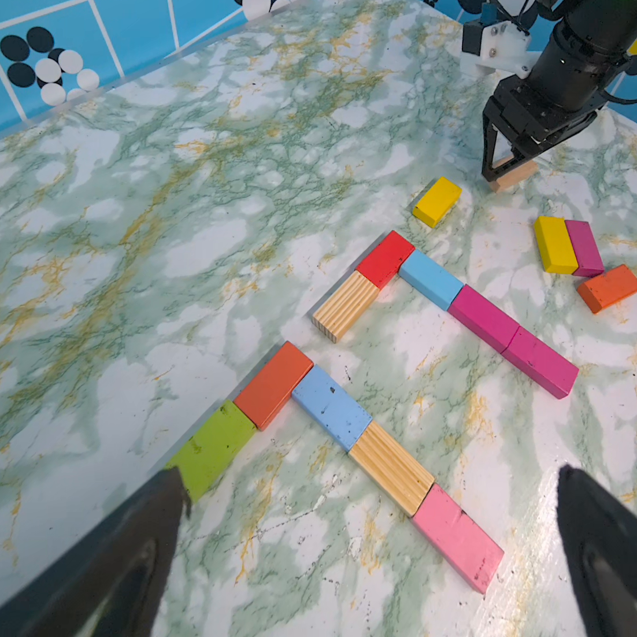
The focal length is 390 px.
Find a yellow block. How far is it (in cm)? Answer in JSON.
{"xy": [554, 241], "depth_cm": 41.5}
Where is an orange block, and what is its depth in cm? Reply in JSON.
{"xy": [611, 287], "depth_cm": 39.5}
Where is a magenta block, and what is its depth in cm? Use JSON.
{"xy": [530, 355], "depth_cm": 34.4}
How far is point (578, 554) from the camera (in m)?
0.09
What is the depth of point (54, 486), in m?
0.27
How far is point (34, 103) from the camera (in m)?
0.44
